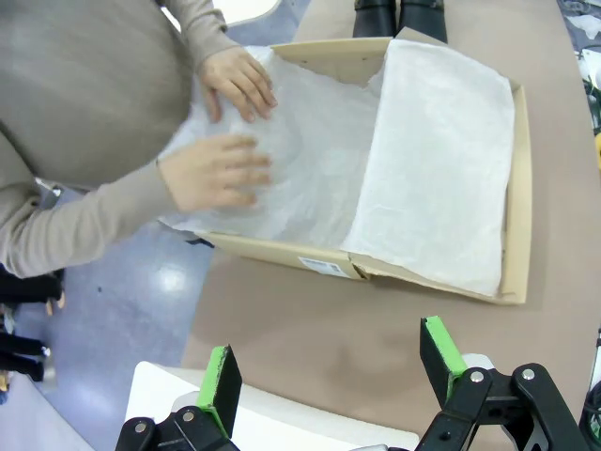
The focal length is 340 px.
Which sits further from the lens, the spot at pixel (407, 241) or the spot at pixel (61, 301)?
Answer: The spot at pixel (61, 301).
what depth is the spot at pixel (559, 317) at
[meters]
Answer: 0.344 m.
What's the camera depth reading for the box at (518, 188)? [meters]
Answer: 0.397 m.
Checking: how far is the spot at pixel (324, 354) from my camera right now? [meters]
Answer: 0.443 m.
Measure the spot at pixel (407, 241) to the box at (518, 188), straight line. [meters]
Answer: 0.195 m.
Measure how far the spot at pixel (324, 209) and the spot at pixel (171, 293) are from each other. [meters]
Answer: 1.532 m.
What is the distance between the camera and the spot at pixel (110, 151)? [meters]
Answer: 0.483 m.
